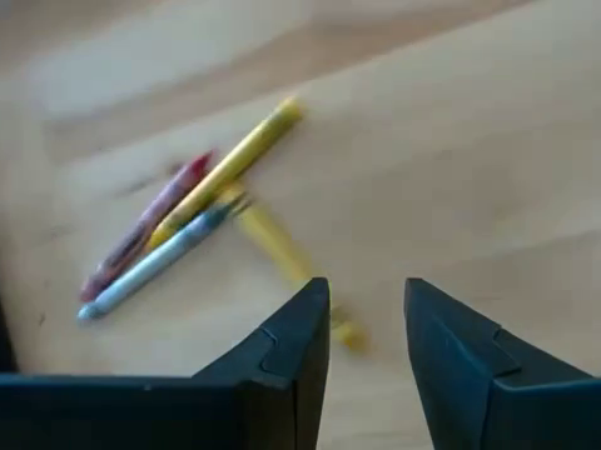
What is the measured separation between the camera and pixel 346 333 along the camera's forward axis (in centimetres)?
16.9

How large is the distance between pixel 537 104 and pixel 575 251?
5.7 centimetres

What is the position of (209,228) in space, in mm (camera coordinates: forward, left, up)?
(181, 39, -1)

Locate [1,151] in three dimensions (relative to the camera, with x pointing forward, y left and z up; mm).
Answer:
(214, 148, 36)

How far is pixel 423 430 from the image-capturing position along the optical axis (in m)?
0.16

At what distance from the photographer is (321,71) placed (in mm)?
167

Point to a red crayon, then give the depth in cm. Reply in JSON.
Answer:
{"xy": [147, 223], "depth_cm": 18.7}

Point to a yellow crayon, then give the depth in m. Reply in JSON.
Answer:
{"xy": [233, 165], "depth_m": 0.174}

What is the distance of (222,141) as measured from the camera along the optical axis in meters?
0.18

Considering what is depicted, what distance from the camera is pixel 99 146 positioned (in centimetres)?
19.8

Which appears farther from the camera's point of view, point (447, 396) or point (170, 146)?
point (170, 146)

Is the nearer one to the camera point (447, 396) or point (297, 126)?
point (447, 396)

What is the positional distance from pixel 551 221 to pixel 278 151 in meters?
0.11

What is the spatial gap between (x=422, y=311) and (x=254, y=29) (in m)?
0.14

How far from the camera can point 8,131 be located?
212 millimetres

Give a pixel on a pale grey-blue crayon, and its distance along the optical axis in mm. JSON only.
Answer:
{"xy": [150, 265], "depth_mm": 187}

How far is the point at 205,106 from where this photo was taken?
18.2cm

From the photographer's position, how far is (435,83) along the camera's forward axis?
154 millimetres

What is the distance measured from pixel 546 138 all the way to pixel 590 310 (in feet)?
0.22

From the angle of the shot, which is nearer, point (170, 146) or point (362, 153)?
point (362, 153)
